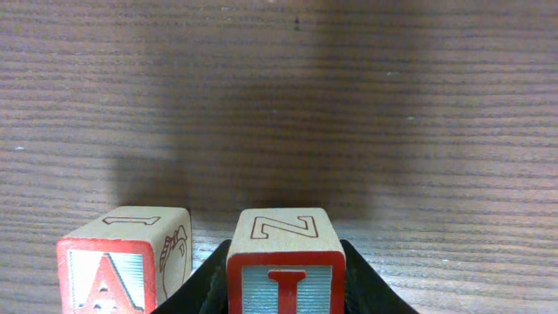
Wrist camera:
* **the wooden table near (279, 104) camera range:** 0.10 meters
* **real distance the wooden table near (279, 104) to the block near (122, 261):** 0.07 meters
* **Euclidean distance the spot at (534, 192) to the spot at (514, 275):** 0.03 meters
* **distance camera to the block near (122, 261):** 0.08 meters
